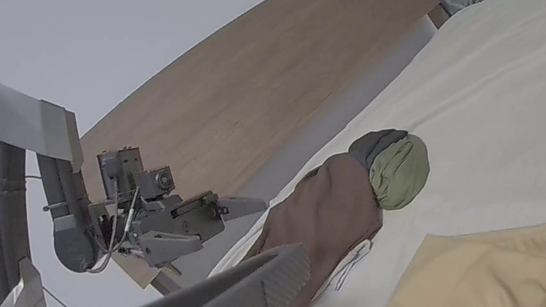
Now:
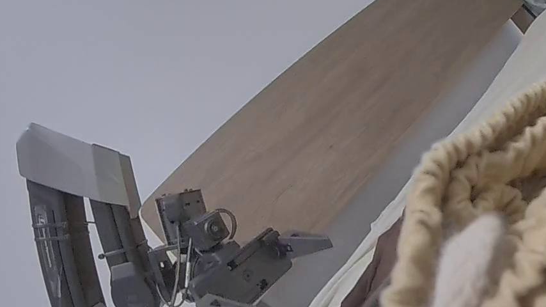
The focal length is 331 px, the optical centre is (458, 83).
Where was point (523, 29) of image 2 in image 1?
[437, 25]
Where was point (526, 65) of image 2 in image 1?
[430, 61]
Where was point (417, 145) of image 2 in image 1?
[320, 128]
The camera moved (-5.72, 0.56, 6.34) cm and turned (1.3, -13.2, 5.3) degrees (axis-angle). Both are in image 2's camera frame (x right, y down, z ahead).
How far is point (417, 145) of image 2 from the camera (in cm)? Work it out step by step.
In image 1: (320, 128)
Lens distortion: too large to triangulate
Depth ≈ 103.8 cm
